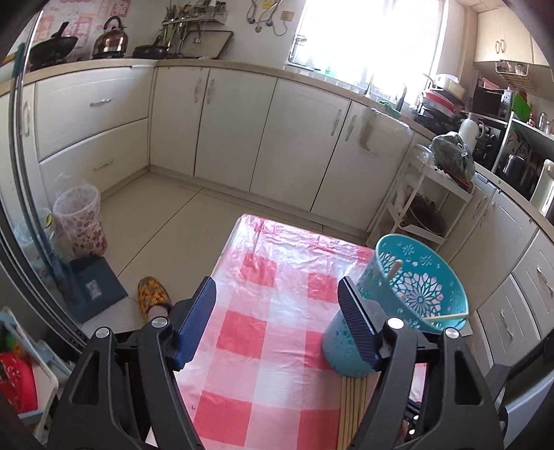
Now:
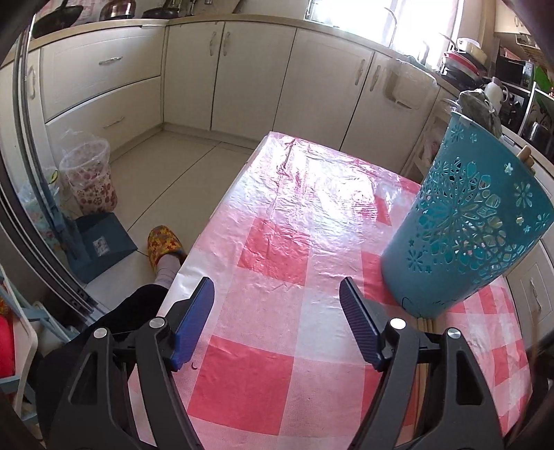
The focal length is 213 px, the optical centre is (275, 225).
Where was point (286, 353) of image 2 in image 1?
[247, 400]
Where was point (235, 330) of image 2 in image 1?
[216, 387]
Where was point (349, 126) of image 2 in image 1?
[324, 176]
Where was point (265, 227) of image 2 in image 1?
[234, 317]
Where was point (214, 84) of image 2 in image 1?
[198, 132]
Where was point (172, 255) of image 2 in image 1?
[161, 306]
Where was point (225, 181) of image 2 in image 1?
[206, 230]
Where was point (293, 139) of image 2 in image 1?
[261, 224]
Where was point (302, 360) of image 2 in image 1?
[257, 405]
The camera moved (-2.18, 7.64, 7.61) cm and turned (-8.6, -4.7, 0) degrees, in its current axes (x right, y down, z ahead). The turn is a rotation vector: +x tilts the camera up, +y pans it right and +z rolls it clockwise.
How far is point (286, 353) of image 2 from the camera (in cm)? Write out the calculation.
In image 1: (247, 400)
Lens distortion: too large to triangulate
Depth ≈ 11.8 cm
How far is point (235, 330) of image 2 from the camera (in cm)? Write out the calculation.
In image 1: (216, 387)
Lens distortion: too large to triangulate
Depth ≈ 12.1 cm
